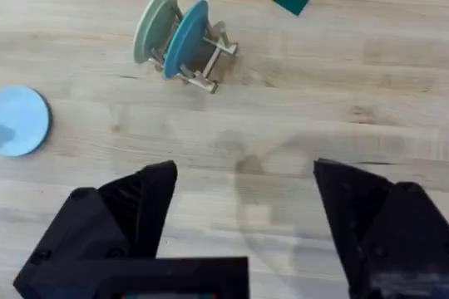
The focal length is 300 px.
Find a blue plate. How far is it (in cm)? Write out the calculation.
Pixel: (15, 113)
Endpoints: (14, 86), (14, 155)
Size in pixels = 155 - 86 = 69 px
Real size ≈ 11.3 cm
Distance = focal length · real size / size in pixels = 300 · 11.3 / 69 = 49.1 cm
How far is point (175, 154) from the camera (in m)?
0.48
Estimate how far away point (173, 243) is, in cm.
47.0
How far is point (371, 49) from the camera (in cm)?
46.6
